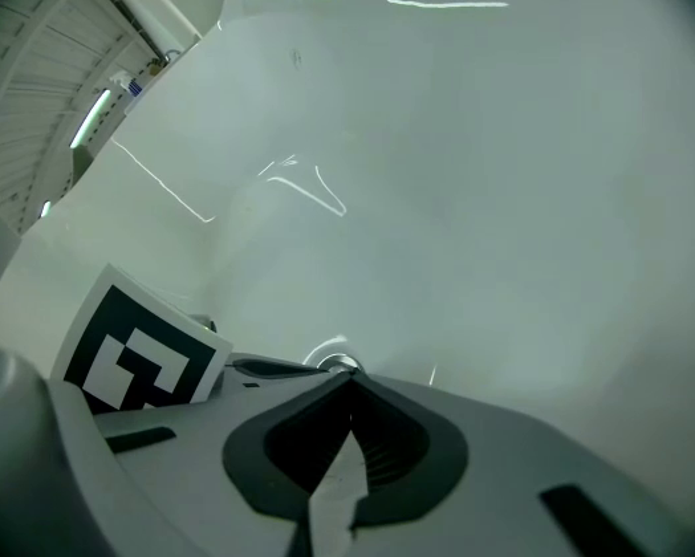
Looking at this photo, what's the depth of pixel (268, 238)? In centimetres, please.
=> About 37.9 centimetres.
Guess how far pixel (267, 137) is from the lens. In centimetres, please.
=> About 48.5 centimetres.
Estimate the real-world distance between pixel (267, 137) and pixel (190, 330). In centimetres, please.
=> About 61.8 centimetres.
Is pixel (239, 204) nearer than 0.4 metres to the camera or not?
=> Nope.
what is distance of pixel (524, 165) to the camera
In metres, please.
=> About 0.125 metres.
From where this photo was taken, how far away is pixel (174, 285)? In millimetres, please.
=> About 432 millimetres.
